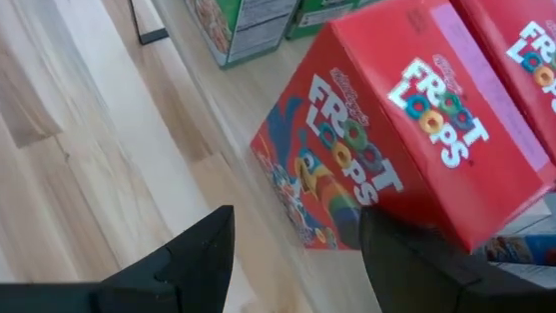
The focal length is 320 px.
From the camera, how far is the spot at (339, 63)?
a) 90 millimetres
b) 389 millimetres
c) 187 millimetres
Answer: a
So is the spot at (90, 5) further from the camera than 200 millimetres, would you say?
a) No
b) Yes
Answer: b
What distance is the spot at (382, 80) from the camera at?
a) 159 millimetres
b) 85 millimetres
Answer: b
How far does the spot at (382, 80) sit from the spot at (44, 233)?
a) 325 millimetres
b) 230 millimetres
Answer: a
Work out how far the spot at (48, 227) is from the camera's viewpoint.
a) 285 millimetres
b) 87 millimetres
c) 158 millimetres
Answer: a
